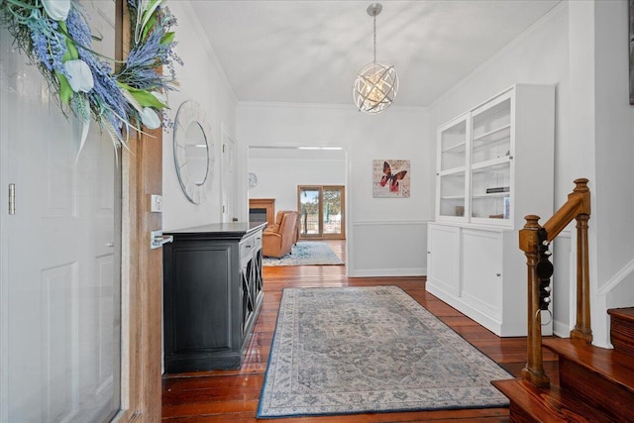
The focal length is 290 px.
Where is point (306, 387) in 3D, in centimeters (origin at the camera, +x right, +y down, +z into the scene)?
(-6, 107, 177)

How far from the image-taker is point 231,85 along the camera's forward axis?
4062 millimetres

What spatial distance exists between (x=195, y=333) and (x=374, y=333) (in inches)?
56.9

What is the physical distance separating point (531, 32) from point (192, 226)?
3.67m

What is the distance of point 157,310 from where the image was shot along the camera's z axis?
119 centimetres

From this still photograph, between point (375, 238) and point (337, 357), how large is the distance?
2.87 metres

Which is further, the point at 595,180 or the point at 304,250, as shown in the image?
the point at 304,250

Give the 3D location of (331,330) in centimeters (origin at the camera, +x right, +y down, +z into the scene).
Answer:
(13, 105, 259)

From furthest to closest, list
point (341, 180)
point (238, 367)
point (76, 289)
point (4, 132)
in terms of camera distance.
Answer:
1. point (341, 180)
2. point (238, 367)
3. point (76, 289)
4. point (4, 132)

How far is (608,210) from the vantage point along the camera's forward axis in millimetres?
1447

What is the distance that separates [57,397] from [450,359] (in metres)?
2.18

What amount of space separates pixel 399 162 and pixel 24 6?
4.70m

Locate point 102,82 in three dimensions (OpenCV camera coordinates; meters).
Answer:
(-0.55, -0.33, 0.75)

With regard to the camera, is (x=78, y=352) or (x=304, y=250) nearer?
(x=78, y=352)

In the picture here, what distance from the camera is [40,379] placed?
83 cm

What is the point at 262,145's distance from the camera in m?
4.71

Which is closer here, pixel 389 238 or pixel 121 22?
pixel 121 22

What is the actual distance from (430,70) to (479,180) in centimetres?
156

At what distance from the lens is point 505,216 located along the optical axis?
271 centimetres

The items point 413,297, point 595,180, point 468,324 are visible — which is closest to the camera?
point 595,180

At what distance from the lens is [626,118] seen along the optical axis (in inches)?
57.2

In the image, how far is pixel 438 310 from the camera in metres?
3.15

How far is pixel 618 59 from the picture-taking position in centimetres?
146
